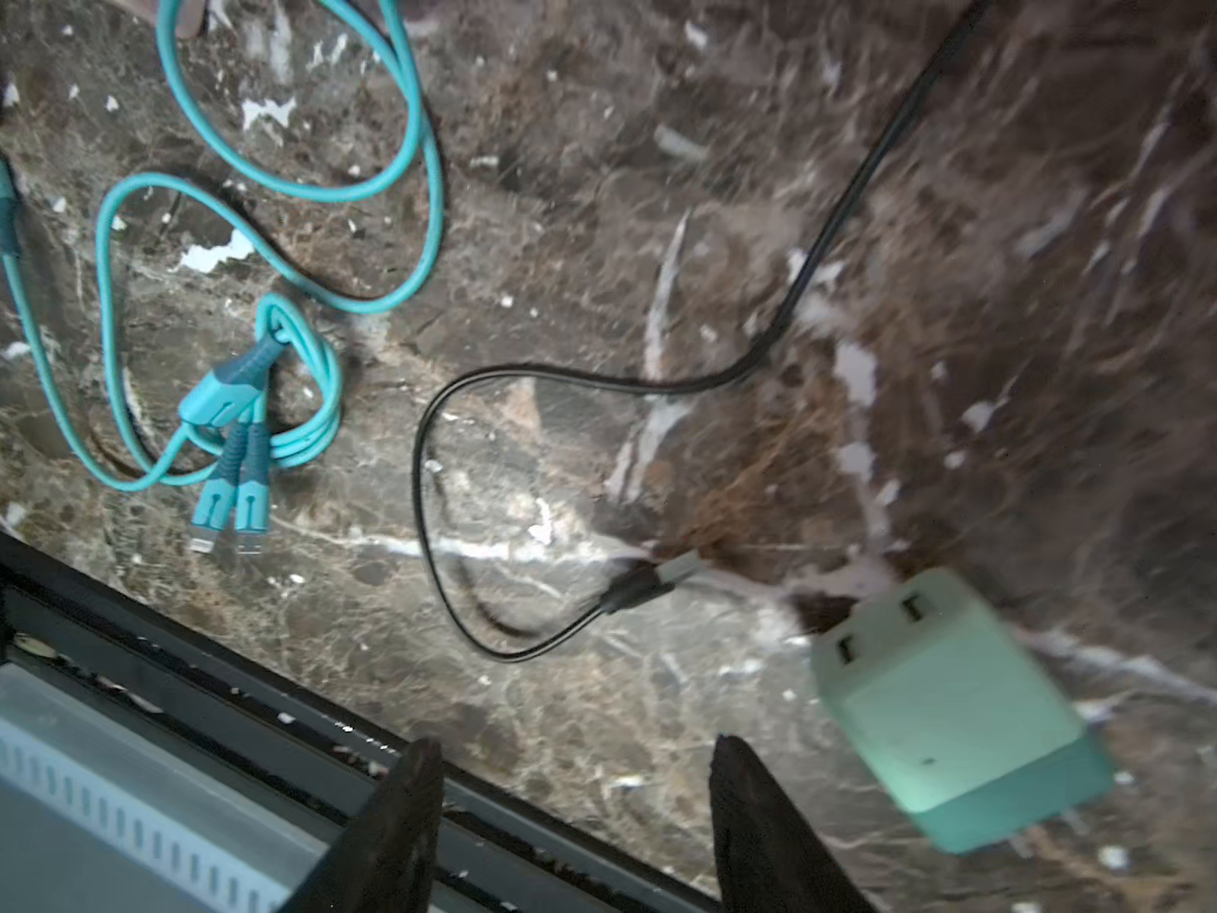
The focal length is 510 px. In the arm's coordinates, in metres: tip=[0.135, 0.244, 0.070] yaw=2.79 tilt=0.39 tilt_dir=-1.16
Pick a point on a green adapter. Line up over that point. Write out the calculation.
Green adapter: at (967, 730)
Spot straight below the gripper: (630, 612)
Gap right in the image ~ 0.077 m
Gap up in the image ~ -0.003 m
Image right, in the arm's axes = (cos(yaw), sin(yaw)) = (cos(2.79), sin(2.79)) = (-0.939, 0.344)
Image up, in the arm's axes = (-sin(yaw), cos(yaw)) = (-0.344, -0.939)
Move = gap right * image right + gap up * image up = 0.077 * (-0.939, 0.344) + (-0.003) * (-0.344, -0.939) = (-0.071, 0.029) m
Goal = tip + move = (0.135, 0.244) + (-0.071, 0.029) = (0.064, 0.273) m
Distance to move = sqrt((-0.071)**2 + 0.029**2) = 0.077 m
Lined up before moving (within 0.02 m)? 0.077 >= 0.02, so no
